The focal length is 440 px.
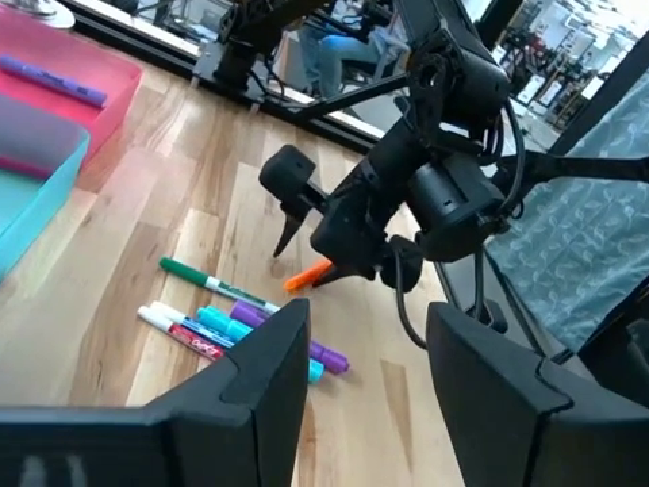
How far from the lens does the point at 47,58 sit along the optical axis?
54.3 centimetres

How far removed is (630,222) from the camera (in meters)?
2.04

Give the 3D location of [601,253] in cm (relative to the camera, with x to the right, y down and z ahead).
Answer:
(139.4, 5.2, 215.2)

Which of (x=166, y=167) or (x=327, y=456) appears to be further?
(x=166, y=167)

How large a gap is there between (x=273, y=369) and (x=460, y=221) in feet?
0.97

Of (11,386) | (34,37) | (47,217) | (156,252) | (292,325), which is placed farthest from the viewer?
(34,37)

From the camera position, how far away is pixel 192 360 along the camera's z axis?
0.36 metres

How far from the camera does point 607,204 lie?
7.099 feet

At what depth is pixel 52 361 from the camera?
309 mm

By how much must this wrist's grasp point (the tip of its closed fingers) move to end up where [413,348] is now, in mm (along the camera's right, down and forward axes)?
(88, 99, 386)

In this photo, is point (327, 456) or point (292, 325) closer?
point (292, 325)

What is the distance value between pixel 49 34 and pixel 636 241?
233.8 cm

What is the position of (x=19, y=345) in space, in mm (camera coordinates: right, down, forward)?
(-212, 71, 307)

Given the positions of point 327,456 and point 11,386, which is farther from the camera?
point 327,456

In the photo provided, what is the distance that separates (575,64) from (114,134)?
16.225 feet

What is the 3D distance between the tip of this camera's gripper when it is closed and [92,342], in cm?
29.7

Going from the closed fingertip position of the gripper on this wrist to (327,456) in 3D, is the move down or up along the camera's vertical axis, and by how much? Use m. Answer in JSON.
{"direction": "down", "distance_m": 0.151}

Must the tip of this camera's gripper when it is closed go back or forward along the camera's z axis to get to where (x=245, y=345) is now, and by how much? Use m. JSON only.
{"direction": "back", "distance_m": 0.031}

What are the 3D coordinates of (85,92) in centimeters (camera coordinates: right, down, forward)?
(-29.6, -18.7, 55.1)

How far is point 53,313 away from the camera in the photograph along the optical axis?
0.34m

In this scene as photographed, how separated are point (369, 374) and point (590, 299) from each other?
2.17 meters

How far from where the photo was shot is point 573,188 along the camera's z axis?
235.8 cm

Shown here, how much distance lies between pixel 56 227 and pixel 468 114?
1.223 ft

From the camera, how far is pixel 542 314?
239.4 centimetres

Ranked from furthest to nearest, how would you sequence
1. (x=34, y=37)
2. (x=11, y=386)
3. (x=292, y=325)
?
(x=34, y=37) > (x=11, y=386) > (x=292, y=325)

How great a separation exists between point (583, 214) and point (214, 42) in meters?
2.16

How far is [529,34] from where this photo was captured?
15.130 ft
